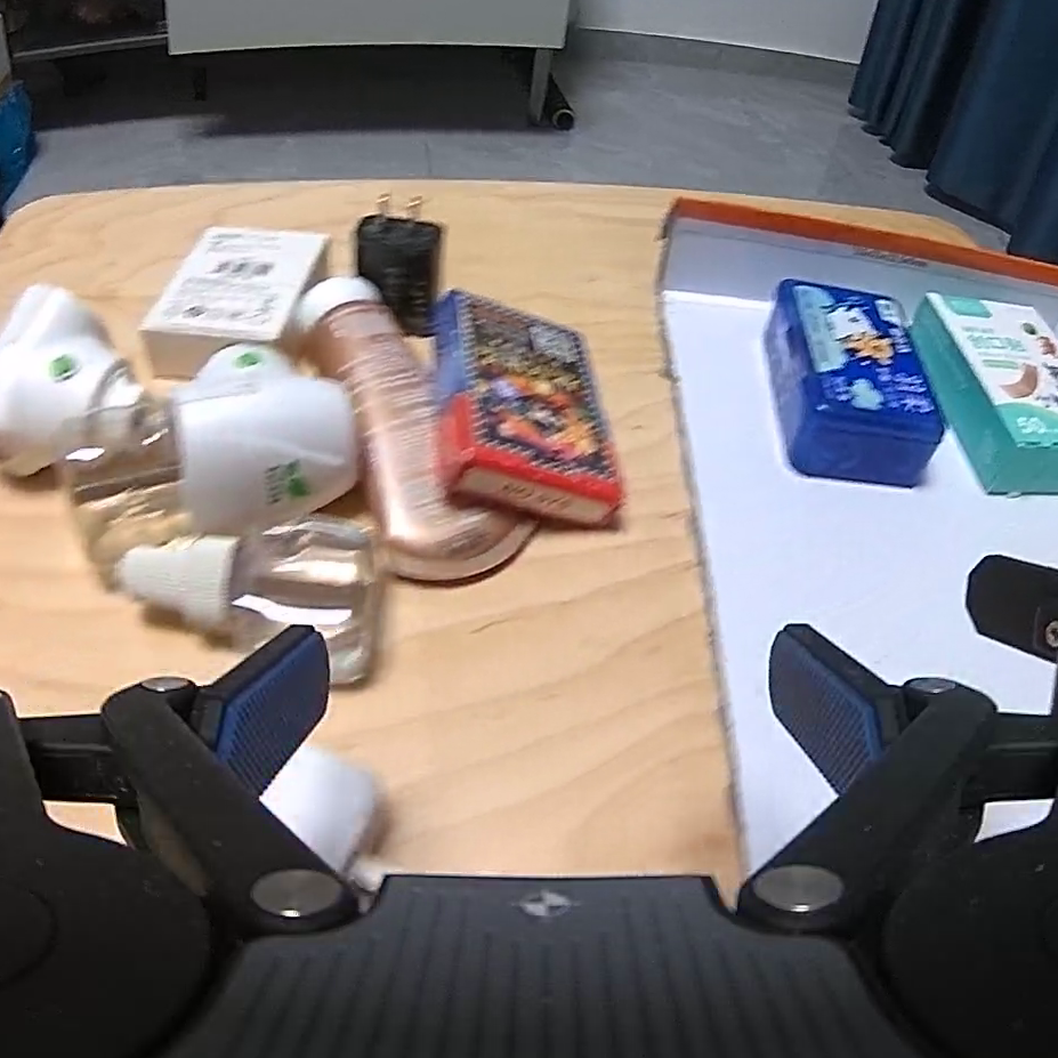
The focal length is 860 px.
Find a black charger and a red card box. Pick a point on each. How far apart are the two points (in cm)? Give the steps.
Black charger: at (396, 265), depth ≈ 32.2 cm
Red card box: at (533, 413), depth ≈ 27.6 cm
Offset across the image ≈ 8.0 cm
Depth offset = 32.2 - 27.6 = 4.6 cm
Distance = √(offset across the image² + depth offset²) = √(8.0² + 4.6²) = 9.2 cm
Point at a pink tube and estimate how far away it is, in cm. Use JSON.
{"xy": [400, 442], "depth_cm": 27.2}
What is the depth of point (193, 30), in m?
1.059
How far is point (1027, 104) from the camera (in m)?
1.245
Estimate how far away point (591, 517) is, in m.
0.275
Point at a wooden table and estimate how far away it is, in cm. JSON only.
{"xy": [555, 760], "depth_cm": 22.2}
